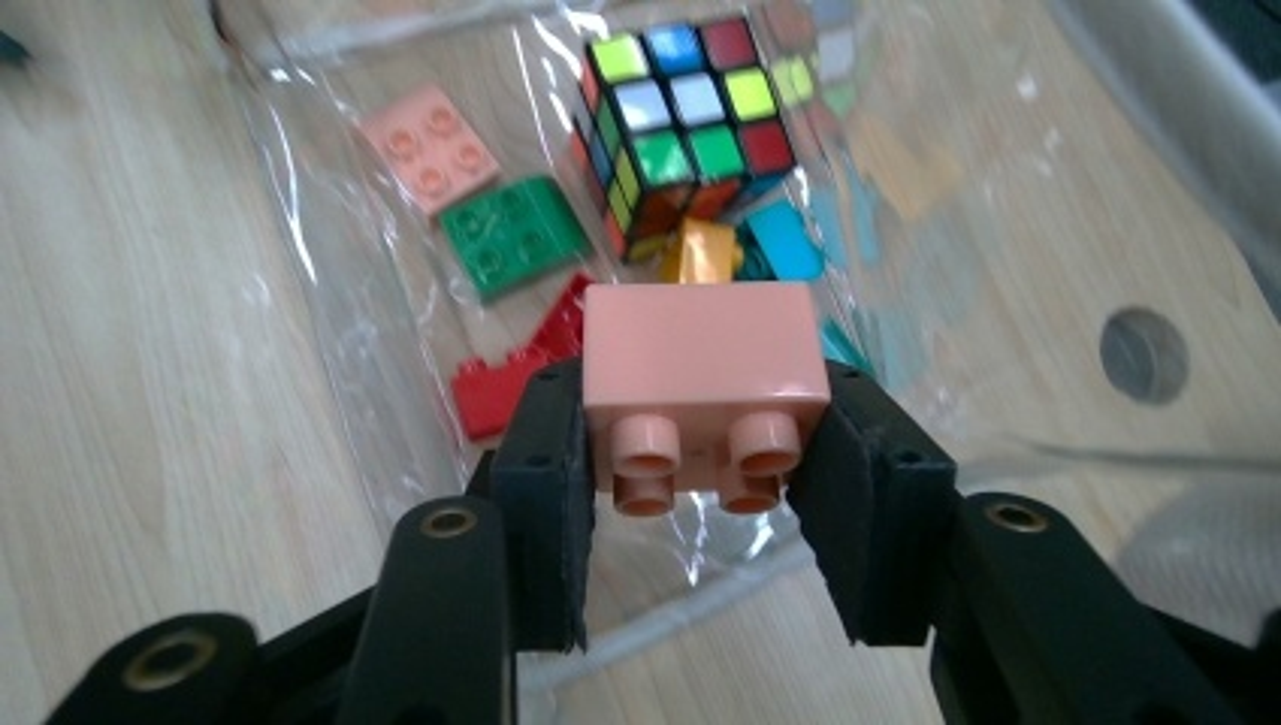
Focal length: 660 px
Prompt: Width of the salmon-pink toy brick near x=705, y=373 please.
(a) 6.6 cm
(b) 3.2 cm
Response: b

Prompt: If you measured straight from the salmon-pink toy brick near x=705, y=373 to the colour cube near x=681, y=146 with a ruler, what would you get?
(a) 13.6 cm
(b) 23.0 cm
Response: a

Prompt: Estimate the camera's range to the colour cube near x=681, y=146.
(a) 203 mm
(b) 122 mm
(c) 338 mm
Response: a

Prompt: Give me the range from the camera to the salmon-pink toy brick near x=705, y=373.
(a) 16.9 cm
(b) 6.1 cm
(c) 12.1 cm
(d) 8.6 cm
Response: d

